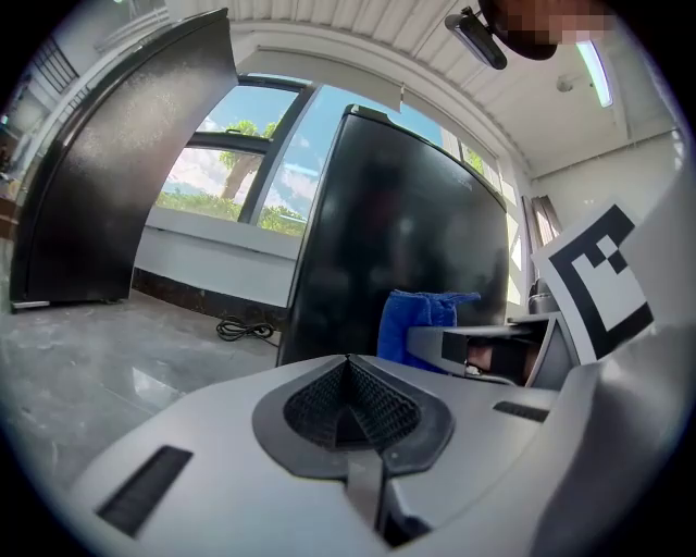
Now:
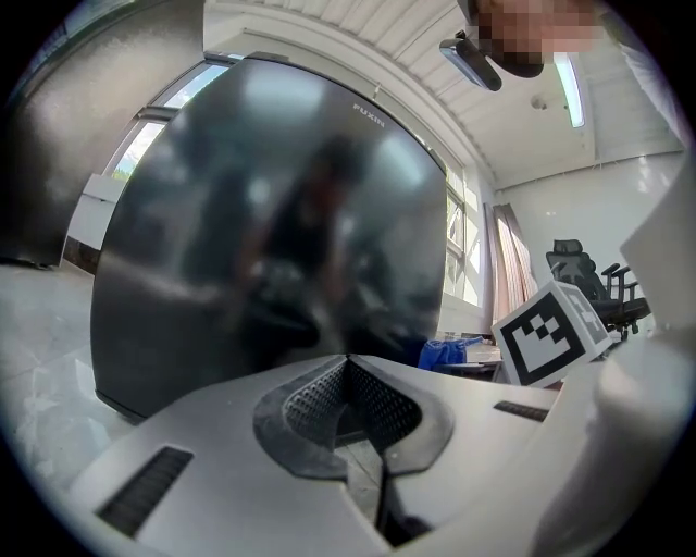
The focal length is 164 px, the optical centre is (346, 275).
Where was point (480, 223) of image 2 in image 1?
[519, 218]
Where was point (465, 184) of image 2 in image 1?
[501, 177]
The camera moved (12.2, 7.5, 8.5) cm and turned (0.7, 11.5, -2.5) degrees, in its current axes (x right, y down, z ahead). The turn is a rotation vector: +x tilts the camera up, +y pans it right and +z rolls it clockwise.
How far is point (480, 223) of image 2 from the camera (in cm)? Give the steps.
In image 1: (519, 218)
Lens distortion: too large to triangulate
Depth by eye ≈ 176.0 cm
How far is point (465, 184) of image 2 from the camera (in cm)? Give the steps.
In image 1: (501, 177)
Lens distortion: too large to triangulate
Depth by eye ≈ 199.2 cm
